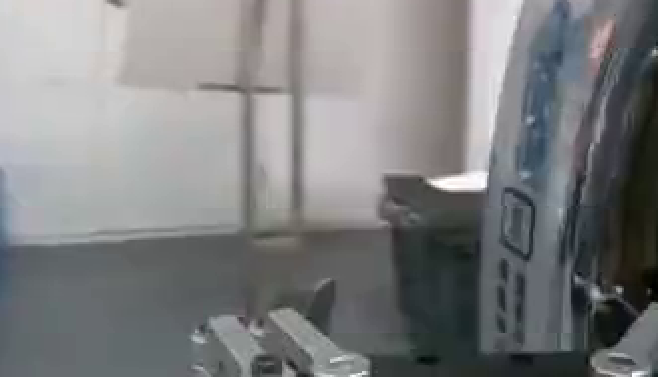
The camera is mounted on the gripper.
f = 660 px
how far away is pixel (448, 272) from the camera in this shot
1.44 meters
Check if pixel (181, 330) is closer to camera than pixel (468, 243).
no
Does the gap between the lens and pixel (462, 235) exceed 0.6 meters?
yes
